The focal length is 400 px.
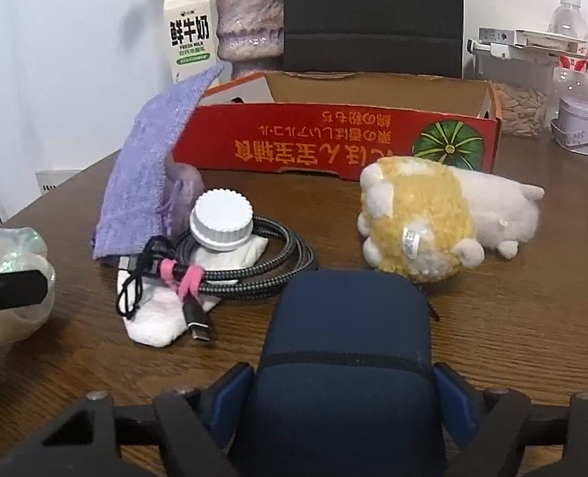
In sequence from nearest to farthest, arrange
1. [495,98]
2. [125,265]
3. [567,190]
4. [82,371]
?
[82,371], [125,265], [567,190], [495,98]

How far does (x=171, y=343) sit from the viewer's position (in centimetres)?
19.7

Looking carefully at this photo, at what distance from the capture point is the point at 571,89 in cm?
45.0

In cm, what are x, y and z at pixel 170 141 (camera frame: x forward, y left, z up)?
(23.2, 7.5, 5.9)

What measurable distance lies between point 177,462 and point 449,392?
7.9 cm

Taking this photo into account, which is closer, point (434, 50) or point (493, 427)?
point (493, 427)

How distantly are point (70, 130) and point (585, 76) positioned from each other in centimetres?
115.6

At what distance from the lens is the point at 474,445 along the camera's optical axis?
0.06 meters

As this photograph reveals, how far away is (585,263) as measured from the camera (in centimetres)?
22.3

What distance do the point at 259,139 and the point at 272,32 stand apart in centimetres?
27.7

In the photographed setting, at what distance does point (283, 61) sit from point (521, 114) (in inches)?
13.76

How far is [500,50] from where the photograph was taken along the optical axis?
16.30 inches

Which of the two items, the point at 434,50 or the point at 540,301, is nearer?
the point at 540,301

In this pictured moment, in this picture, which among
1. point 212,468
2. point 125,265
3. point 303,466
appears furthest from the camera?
point 125,265

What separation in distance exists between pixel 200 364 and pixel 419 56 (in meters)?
0.47

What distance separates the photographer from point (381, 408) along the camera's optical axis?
107mm

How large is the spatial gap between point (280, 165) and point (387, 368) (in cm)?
28.4

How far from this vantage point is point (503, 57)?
1.368 ft

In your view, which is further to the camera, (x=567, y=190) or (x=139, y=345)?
(x=567, y=190)

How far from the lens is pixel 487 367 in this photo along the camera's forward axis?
0.537 ft

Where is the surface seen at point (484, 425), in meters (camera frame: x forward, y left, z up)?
(0.070, -0.038, -0.038)

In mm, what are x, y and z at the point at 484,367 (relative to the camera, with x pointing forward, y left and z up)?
(164, -87, -59)

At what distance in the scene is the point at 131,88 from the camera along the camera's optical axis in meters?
0.83
